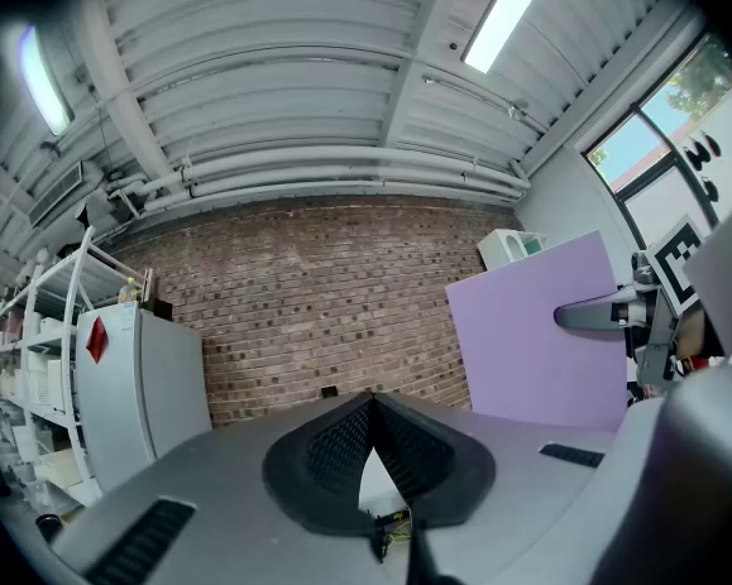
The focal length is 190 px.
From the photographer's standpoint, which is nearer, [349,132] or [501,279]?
[501,279]

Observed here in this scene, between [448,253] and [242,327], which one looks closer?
[242,327]

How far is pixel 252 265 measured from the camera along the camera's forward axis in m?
1.251

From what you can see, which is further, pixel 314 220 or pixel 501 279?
pixel 314 220

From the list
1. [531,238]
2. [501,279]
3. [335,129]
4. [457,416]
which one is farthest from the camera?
[531,238]

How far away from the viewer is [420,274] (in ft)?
4.815

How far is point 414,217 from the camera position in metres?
1.675

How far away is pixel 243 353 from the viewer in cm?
105.3

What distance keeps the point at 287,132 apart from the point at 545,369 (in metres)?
1.989

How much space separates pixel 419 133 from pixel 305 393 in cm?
236.7

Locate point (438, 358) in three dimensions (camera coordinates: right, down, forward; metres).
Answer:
(0.512, 0.471, 1.260)

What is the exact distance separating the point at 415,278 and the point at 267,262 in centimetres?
110.3

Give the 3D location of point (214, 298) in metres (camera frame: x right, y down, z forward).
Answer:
(-1.037, 0.037, 1.123)

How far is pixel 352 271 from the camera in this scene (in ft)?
4.502

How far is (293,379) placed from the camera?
3.475 ft

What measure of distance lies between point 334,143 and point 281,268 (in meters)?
1.213

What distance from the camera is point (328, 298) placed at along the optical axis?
127.0cm

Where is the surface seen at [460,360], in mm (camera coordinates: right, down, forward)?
(707, 513, 1280)

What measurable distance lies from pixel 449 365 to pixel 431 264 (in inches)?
32.14

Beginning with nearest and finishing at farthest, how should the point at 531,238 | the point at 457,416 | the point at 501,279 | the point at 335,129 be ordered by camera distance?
the point at 457,416, the point at 501,279, the point at 335,129, the point at 531,238

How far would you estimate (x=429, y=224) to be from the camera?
1685mm

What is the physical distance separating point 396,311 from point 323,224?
2.931 ft

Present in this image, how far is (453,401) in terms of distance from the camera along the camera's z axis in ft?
3.826
